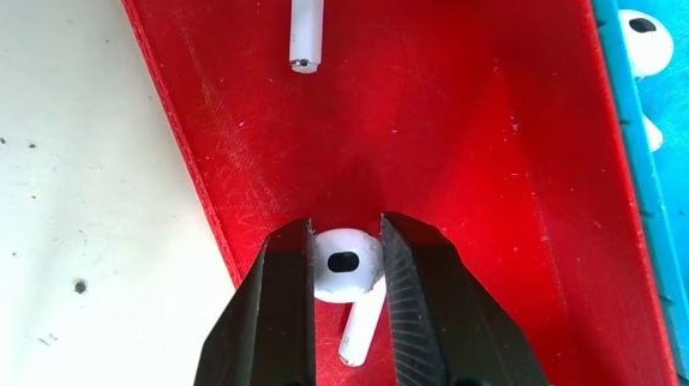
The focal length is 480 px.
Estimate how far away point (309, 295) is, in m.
0.071
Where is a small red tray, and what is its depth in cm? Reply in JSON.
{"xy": [456, 110], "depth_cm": 11.4}
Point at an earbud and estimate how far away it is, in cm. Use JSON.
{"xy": [347, 254], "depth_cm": 9.8}
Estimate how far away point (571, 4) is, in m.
0.078
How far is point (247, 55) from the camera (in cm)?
10.7
